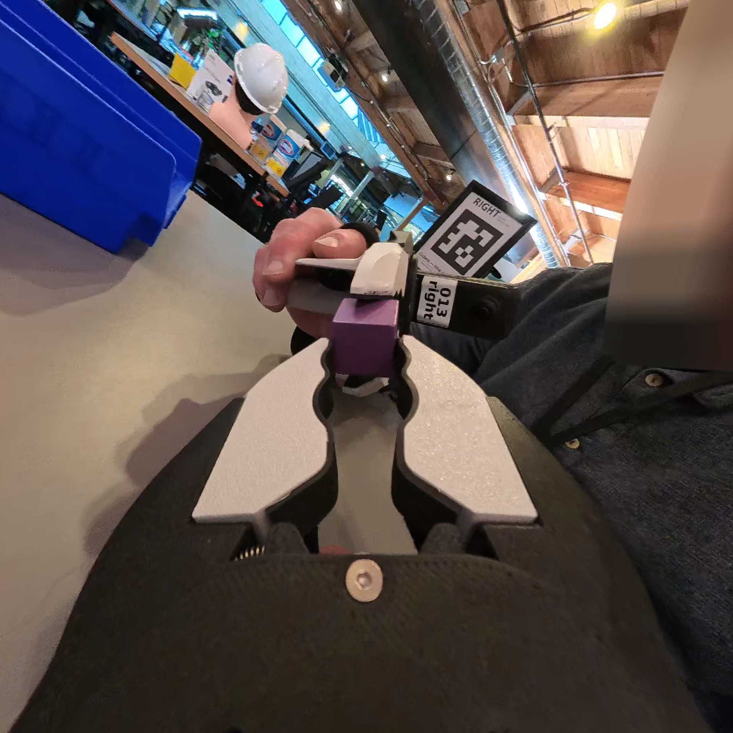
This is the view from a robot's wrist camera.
Please tell me the depth of the point at (65, 113) as seen from the camera. Give it in mm.
approximately 201 mm

Along the viewing direction, how far away is the point at (415, 65)? Give it in mm.
approximately 3313 mm

Find the depth of the point at (185, 522). Give it in mm.
approximately 61 mm

Between the point at (430, 501) and the point at (202, 417), which is nearer the lens?
the point at (430, 501)

the depth at the point at (293, 167)? Give it in mm.
approximately 2641 mm

